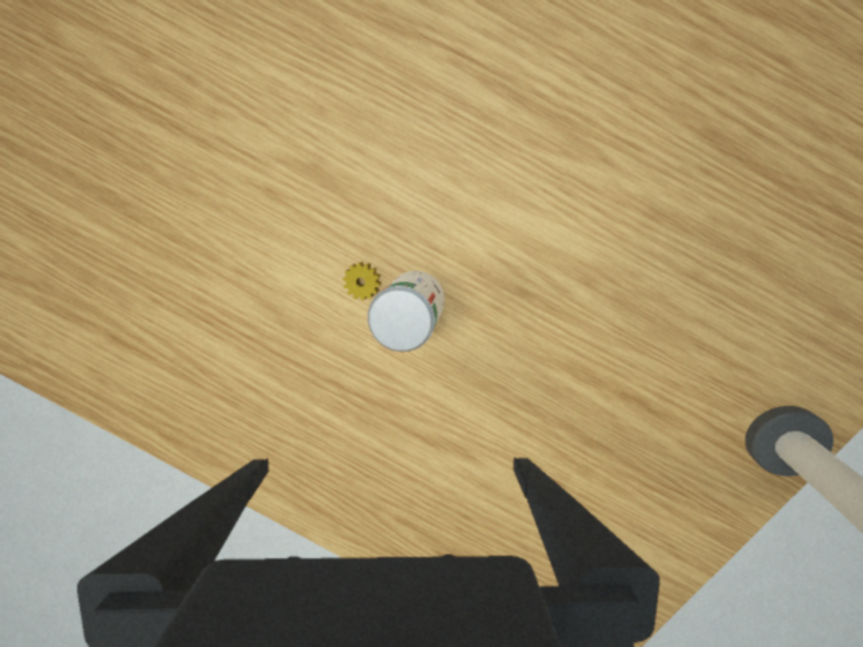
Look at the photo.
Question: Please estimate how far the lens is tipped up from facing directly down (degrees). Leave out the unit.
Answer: 18

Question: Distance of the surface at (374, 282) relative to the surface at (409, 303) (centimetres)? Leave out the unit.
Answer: 11

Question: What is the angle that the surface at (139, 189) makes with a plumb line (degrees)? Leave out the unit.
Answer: 90

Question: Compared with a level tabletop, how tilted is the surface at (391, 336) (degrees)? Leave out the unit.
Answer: 0

